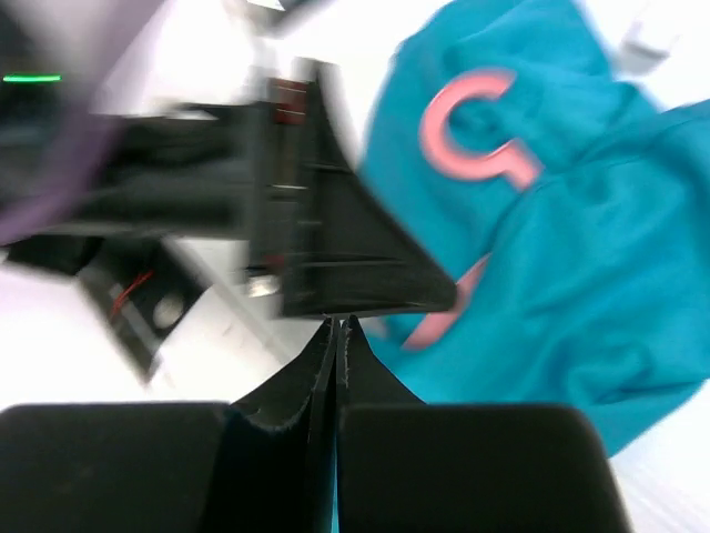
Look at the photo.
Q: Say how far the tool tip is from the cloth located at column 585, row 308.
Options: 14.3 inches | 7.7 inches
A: 7.7 inches
